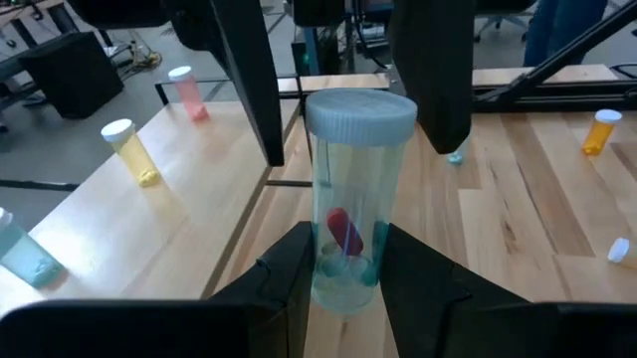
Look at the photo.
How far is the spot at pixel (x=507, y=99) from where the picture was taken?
56.0 cm
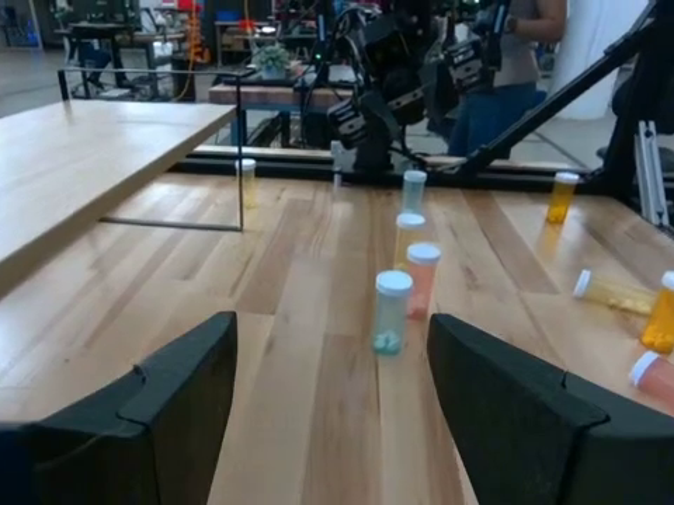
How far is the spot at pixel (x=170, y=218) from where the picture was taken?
57.2 cm
